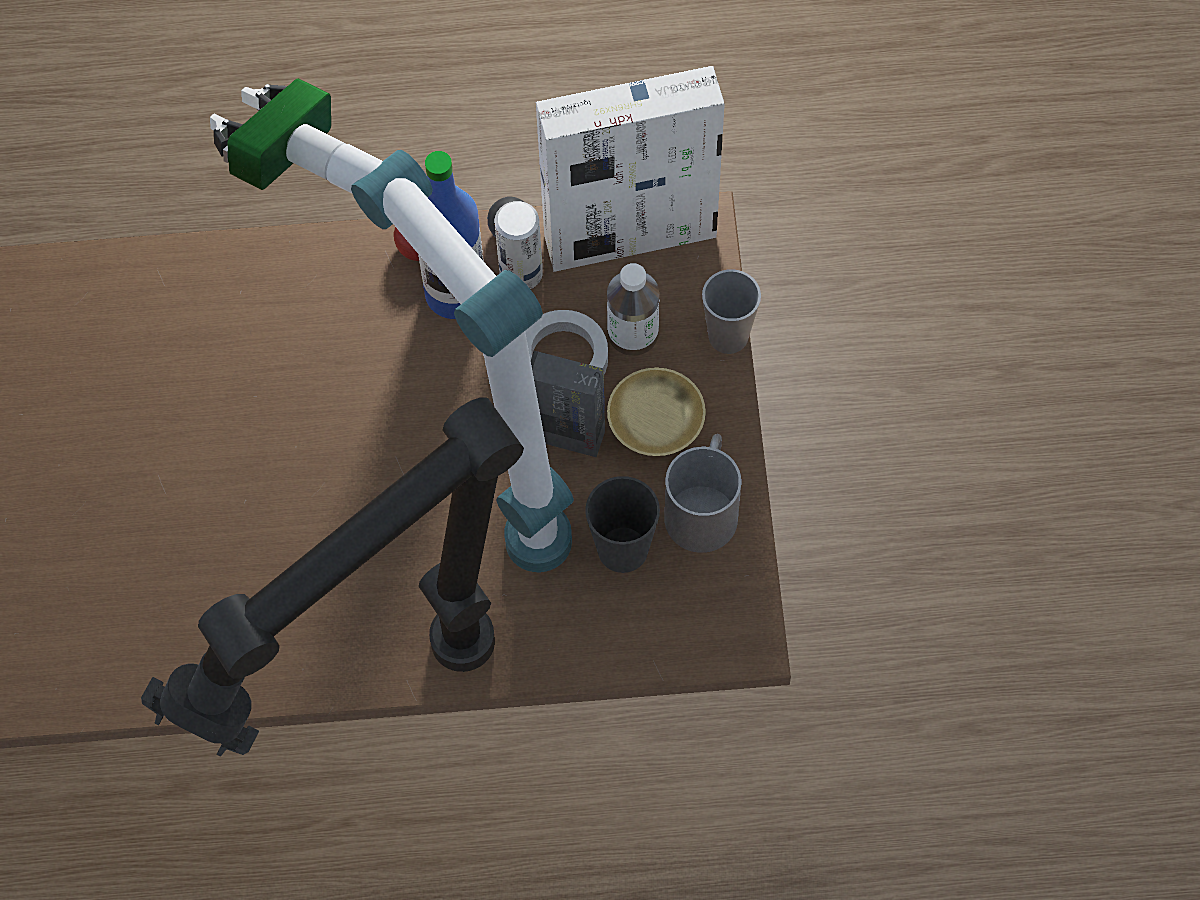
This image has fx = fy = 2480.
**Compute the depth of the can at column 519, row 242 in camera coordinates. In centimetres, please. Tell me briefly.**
The can at column 519, row 242 sits about 294 centimetres away.

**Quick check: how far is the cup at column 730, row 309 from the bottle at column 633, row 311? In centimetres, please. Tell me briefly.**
15 centimetres

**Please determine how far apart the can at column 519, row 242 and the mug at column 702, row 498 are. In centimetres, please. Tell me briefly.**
~37 centimetres

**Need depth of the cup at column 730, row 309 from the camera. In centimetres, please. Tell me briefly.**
The camera is 301 centimetres from the cup at column 730, row 309.

